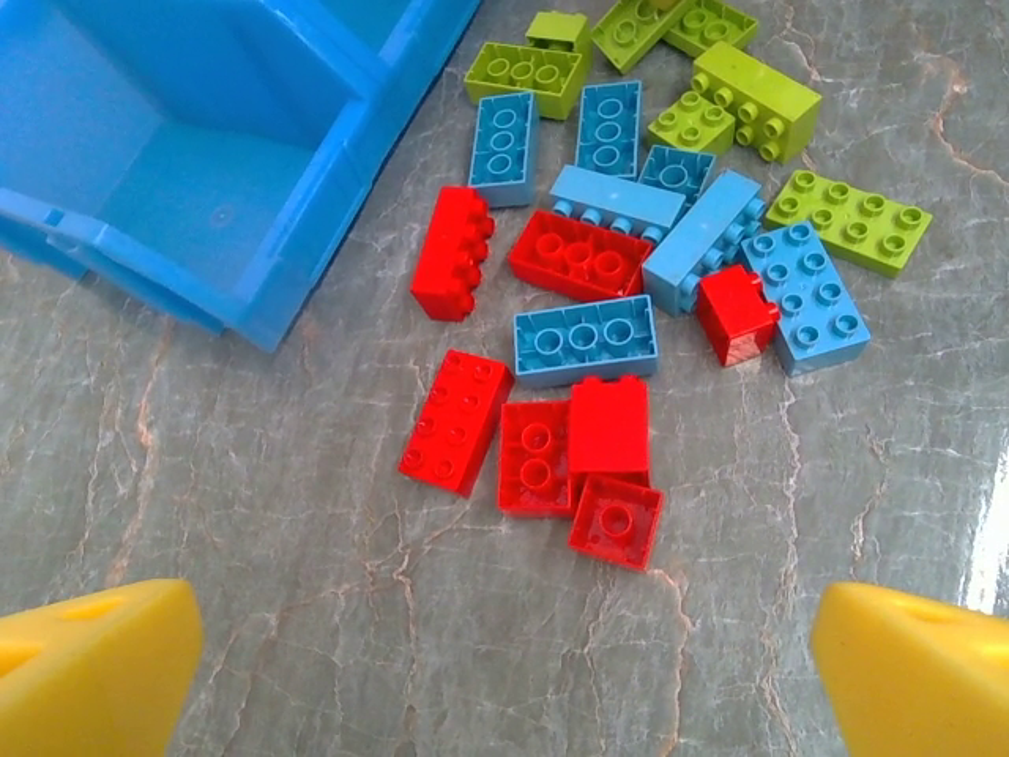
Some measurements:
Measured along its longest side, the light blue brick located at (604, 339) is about 0.064 metres.
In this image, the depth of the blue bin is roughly 0.441 metres.
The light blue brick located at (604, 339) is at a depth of 0.281 metres.
